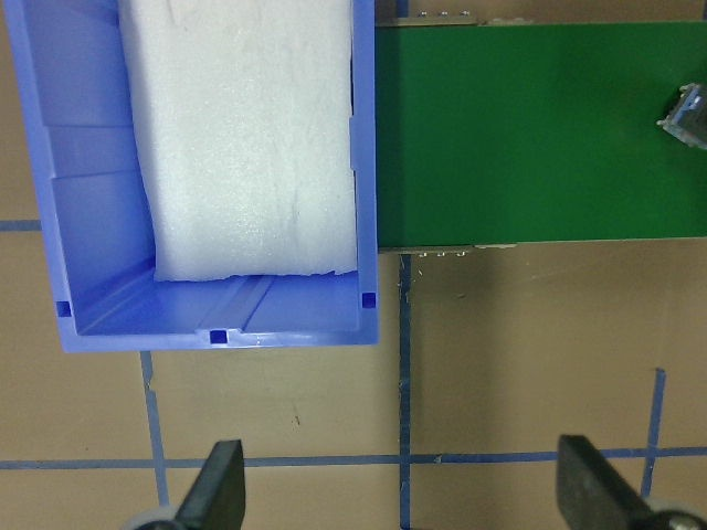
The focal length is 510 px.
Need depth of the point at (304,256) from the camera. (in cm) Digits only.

41.6

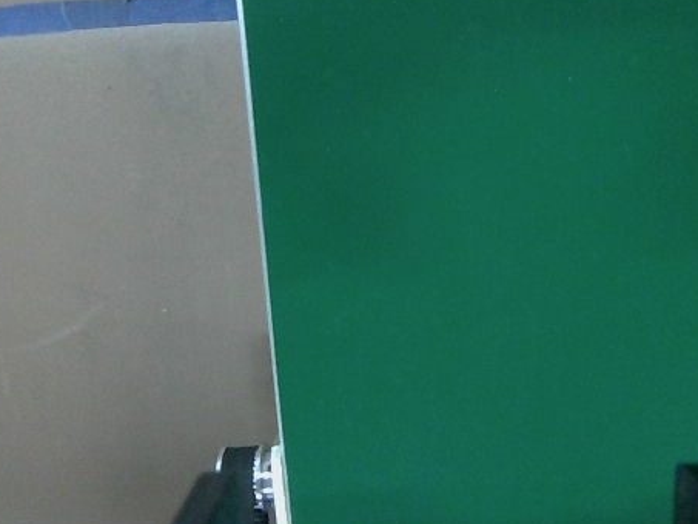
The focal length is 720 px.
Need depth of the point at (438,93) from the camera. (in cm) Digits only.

17.9

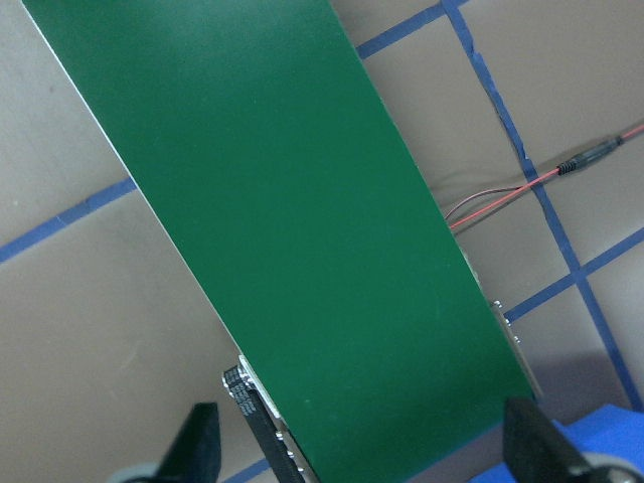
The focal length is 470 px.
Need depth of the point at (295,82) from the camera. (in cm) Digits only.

27.1

